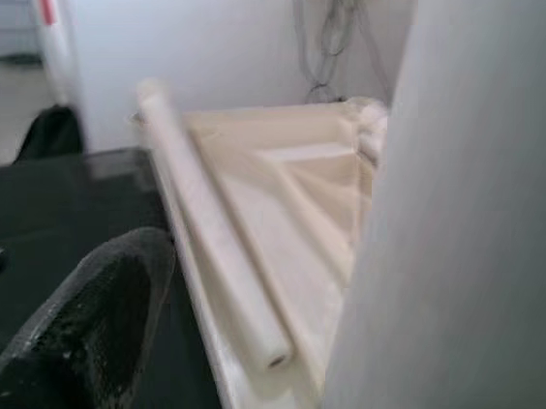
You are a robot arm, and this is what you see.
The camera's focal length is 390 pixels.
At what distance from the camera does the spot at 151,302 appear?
Around 82 mm.

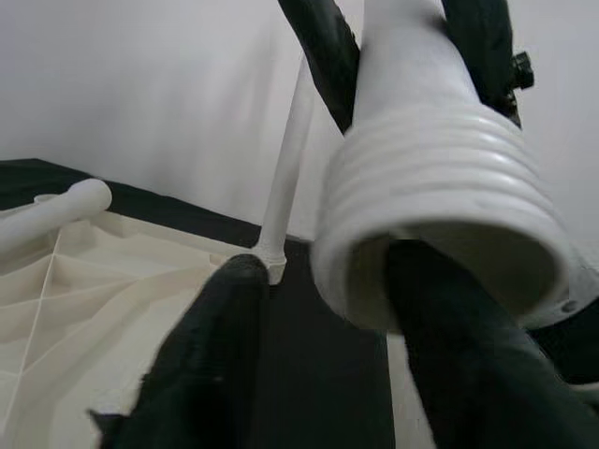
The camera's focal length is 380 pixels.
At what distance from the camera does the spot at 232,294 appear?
Around 76 mm.

